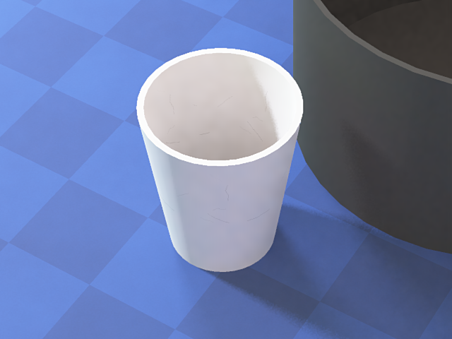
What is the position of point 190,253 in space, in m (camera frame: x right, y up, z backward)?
(-0.017, -0.040, -0.627)

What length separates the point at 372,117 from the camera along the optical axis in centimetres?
59.6

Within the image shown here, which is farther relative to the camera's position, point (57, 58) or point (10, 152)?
point (57, 58)

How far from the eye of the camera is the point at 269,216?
2.001ft

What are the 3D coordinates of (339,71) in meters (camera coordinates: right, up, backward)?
(0.052, 0.045, -0.597)

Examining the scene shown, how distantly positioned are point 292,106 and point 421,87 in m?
0.06

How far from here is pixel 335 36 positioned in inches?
23.00

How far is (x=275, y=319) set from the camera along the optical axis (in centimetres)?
61.3

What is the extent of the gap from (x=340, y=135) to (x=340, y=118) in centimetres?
1.1

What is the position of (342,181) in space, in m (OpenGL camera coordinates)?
(0.058, -0.006, -0.647)

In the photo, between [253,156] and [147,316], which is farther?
[147,316]

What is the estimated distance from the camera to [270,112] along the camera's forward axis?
617 mm

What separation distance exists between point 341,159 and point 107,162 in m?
0.13

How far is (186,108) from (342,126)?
0.07m

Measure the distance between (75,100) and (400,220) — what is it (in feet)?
0.64

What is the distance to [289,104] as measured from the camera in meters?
0.60

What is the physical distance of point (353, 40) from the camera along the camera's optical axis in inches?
22.57

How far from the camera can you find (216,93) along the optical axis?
0.62 meters

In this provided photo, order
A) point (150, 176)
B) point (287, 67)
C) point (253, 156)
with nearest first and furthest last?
point (253, 156) < point (150, 176) < point (287, 67)

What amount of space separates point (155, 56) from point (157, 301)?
6.76 inches

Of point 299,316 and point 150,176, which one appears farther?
point 150,176

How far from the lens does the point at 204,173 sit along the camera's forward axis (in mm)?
565

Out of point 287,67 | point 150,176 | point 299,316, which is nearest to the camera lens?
point 299,316
